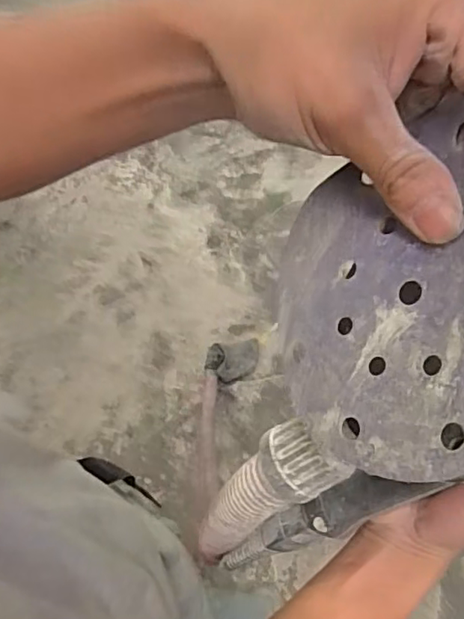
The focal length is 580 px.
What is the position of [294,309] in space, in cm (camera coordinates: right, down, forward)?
(3.0, 0.1, 26.9)

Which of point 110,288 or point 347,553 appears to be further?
point 110,288

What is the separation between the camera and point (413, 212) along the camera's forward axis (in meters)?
0.221

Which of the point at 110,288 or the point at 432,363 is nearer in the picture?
the point at 432,363

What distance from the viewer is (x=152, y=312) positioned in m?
1.742

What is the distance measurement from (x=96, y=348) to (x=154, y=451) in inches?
14.38

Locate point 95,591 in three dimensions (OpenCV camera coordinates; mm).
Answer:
(-90, 188, 372)

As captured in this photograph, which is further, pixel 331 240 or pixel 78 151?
pixel 78 151

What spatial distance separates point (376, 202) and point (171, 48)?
0.102m

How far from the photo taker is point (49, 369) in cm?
170.7

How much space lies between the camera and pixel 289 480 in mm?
294

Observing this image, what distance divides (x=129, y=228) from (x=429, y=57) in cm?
177.2

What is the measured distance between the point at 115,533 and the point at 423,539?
233 mm

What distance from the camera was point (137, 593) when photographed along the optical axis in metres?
0.424

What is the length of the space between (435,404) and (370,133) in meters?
0.100

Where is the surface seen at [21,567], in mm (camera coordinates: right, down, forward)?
(-112, 139, 305)

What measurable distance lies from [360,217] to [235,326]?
1443 millimetres

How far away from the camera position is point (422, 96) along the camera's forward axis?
0.769 feet

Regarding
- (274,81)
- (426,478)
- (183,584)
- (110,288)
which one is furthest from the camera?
(110,288)

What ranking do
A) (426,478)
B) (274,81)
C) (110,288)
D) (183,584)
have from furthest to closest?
(110,288), (183,584), (274,81), (426,478)

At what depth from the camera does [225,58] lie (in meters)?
0.239

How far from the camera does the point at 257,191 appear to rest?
1889mm

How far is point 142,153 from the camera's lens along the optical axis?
2.122m
